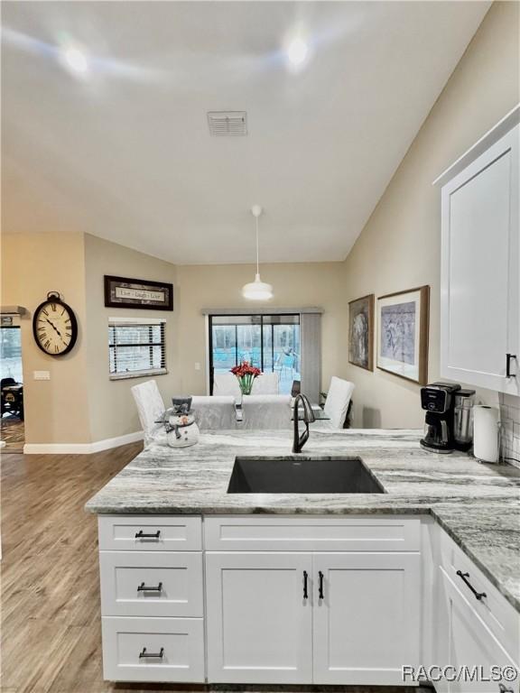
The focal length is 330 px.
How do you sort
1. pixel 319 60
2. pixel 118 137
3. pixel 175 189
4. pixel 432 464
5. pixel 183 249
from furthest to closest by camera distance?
pixel 183 249 > pixel 175 189 > pixel 118 137 > pixel 319 60 > pixel 432 464

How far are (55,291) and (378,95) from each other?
162 inches

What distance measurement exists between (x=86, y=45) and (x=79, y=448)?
4148mm

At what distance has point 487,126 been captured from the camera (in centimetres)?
180

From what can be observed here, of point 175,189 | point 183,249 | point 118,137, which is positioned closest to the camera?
point 118,137

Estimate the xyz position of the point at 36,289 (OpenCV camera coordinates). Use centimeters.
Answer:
(-290, -74, 431)

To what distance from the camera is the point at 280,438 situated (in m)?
2.10

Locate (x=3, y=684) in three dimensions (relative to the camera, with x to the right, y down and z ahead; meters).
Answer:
(-1.20, 1.58, 1.55)

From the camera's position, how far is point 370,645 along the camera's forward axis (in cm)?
137

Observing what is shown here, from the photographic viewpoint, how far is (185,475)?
5.25 ft

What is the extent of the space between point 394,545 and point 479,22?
2.74 m

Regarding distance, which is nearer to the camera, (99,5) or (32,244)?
(99,5)

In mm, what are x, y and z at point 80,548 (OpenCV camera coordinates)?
(-1367, 1539, 2535)

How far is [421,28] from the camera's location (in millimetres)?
1919

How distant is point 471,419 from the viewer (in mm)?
1850

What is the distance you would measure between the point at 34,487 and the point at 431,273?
4.31m

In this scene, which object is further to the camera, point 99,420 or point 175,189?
point 99,420

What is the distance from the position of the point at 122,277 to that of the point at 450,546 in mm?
4749

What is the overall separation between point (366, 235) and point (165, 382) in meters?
3.78

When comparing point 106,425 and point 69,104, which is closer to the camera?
point 69,104

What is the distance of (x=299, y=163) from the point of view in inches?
123

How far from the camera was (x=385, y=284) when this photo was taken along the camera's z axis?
3496 millimetres

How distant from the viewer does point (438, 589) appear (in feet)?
4.26
